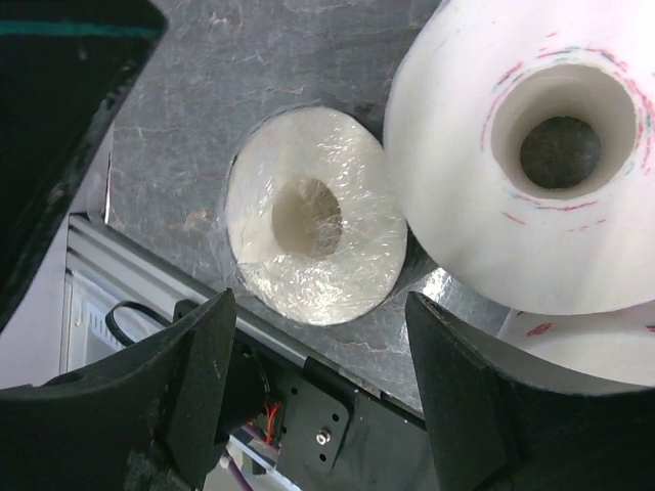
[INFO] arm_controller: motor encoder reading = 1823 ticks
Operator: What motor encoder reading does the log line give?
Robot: The log line gives a motor encoder reading of 1823 ticks.
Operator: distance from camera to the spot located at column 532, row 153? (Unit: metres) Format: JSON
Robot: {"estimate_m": 0.22}
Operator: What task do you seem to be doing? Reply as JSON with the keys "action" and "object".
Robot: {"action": "reaching to pick up", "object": "plastic-wrapped white roll"}
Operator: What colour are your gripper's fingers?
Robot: Black
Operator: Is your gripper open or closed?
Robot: Open
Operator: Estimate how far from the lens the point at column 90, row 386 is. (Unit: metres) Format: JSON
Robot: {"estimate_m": 0.07}
